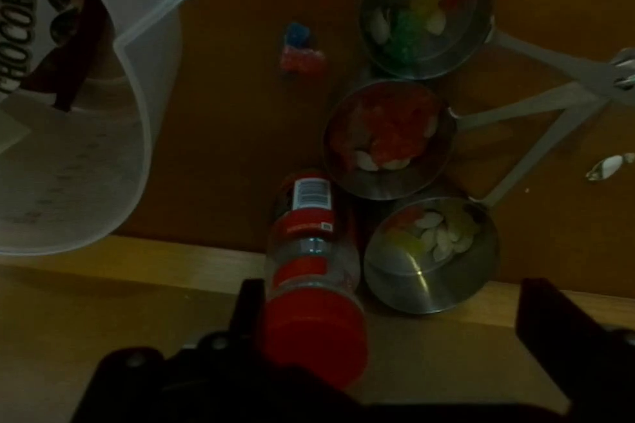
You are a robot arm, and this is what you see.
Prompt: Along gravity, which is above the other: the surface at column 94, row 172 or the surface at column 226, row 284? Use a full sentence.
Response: Of the surface at column 94, row 172 and the surface at column 226, row 284, the surface at column 94, row 172 is higher.

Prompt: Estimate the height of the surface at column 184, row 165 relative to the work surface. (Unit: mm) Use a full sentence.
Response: The surface at column 184, row 165 is 0 millimetres above the work surface.

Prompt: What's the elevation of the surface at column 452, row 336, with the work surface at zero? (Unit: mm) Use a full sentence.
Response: The surface at column 452, row 336 is 60 millimetres above the work surface.

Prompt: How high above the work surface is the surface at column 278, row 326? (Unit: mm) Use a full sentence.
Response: Measured up from the work surface, the surface at column 278, row 326 is at 124 millimetres.

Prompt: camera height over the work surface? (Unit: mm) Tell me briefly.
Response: The lens's height over the work surface is 261 millimetres.

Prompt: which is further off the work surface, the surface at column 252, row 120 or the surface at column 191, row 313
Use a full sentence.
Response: The one that's higher is the surface at column 191, row 313.

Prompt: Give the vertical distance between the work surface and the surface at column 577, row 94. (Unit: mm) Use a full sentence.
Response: The surface at column 577, row 94 is 34 millimetres above the work surface.

